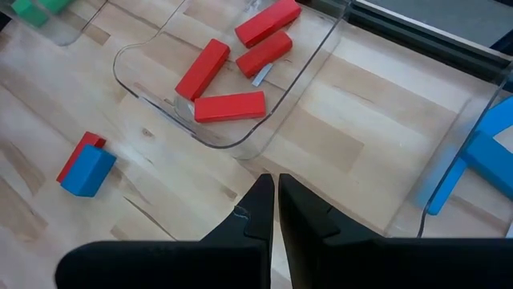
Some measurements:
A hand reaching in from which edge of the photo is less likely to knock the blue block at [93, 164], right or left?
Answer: right
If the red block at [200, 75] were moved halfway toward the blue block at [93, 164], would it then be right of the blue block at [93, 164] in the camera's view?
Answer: yes
